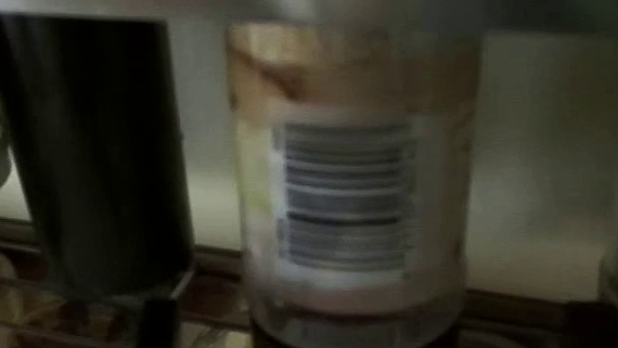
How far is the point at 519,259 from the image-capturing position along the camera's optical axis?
21.6 centimetres

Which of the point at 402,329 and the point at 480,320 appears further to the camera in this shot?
the point at 480,320

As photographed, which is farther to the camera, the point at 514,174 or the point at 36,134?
the point at 514,174

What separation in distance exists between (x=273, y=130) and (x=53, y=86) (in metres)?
0.06

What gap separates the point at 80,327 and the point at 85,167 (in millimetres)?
77

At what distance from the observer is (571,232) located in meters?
0.21

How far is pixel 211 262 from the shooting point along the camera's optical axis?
9.54 inches

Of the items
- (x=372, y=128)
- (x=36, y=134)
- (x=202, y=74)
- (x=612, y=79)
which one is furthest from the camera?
(x=202, y=74)

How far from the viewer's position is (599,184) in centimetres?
19.8

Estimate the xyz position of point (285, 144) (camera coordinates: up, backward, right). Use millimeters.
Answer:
(5, -129, -4)

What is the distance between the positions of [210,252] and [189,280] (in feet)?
0.04

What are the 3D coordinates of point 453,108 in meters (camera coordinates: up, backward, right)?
(0.010, -0.129, 0.022)

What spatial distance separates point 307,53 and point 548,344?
0.424ft

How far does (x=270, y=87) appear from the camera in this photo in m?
0.12

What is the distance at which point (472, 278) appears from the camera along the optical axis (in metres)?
0.22

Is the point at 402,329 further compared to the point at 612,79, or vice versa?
the point at 612,79

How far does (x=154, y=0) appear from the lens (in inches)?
4.42

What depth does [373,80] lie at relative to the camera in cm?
12.1

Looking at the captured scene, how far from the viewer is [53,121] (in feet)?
0.53

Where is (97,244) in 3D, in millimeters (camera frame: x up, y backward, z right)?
(-16, -176, -48)

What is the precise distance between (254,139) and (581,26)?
54 mm

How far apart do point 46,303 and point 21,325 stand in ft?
0.04

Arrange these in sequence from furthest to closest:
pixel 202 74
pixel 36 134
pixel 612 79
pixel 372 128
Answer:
1. pixel 202 74
2. pixel 612 79
3. pixel 36 134
4. pixel 372 128
